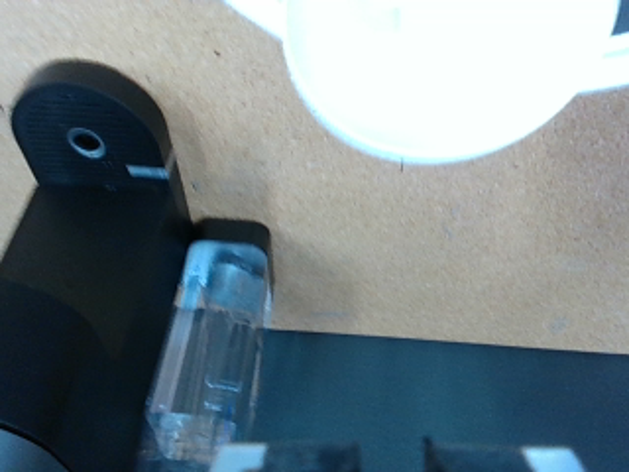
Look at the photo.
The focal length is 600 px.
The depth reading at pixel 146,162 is 500mm.
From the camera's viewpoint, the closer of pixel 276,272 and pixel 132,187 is pixel 132,187.
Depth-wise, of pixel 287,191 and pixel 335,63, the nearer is pixel 335,63.
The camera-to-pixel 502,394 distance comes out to 712mm.
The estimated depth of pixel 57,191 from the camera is 525mm.
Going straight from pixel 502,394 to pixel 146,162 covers 483mm.
